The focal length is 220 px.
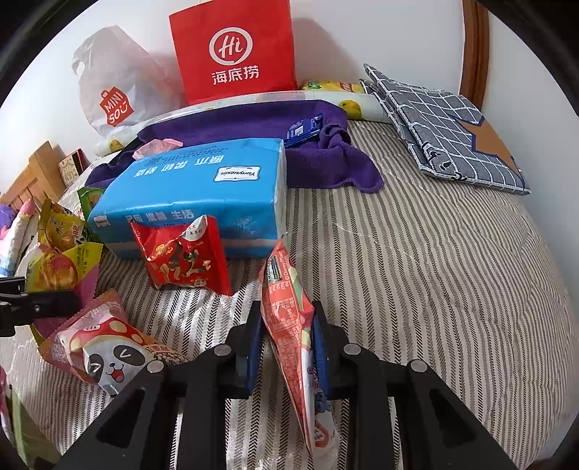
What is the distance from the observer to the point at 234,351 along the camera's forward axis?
0.078 metres

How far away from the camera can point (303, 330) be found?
98mm

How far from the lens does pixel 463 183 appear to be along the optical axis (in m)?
0.211

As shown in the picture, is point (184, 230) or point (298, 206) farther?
point (298, 206)

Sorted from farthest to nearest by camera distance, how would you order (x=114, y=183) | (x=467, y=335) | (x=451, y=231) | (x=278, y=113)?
1. (x=278, y=113)
2. (x=451, y=231)
3. (x=114, y=183)
4. (x=467, y=335)

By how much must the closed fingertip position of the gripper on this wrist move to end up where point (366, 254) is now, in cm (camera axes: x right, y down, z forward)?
(5.7, -3.4, 2.5)

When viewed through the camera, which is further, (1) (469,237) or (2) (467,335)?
(1) (469,237)

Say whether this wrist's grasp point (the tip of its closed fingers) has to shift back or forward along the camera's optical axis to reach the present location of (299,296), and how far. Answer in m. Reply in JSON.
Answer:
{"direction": "back", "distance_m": 0.020}

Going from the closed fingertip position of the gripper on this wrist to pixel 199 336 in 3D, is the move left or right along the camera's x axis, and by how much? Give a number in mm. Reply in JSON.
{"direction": "left", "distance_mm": 54}

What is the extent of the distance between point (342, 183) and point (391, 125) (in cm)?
25.2

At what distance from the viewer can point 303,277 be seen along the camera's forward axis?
14.6 centimetres

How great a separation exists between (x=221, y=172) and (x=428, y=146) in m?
0.233

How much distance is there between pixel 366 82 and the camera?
1.160 ft

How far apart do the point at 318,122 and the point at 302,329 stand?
0.811 feet

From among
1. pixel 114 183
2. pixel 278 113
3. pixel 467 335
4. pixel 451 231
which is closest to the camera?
pixel 467 335

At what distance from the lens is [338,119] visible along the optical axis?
0.865 ft

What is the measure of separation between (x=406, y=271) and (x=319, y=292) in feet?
0.221

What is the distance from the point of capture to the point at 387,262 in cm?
14.9

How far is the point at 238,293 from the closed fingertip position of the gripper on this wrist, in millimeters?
35

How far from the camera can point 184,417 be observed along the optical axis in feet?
0.149

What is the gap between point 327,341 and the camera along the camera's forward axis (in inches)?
3.34

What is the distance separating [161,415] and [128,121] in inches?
21.21

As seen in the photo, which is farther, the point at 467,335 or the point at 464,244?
the point at 464,244

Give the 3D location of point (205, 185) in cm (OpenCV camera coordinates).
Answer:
(-4.7, -3.8, 12.1)

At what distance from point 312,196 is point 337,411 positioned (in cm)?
17.1

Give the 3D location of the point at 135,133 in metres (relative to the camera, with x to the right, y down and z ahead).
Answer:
(-0.313, -0.245, 0.338)

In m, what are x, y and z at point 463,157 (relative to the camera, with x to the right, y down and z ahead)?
(0.237, -0.125, 0.206)
